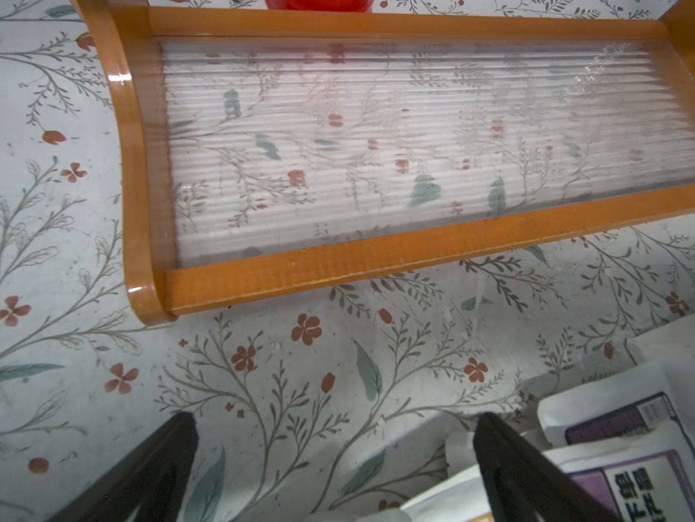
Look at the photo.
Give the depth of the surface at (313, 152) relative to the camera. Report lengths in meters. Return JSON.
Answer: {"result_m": 0.200}
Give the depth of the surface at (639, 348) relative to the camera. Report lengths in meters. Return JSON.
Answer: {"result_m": 0.208}
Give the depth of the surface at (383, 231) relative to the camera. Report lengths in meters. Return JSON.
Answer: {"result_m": 0.194}
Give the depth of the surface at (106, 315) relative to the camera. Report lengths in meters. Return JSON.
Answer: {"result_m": 0.145}
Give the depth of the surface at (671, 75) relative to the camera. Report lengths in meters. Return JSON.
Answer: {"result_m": 0.309}
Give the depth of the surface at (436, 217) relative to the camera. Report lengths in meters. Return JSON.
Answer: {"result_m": 0.207}
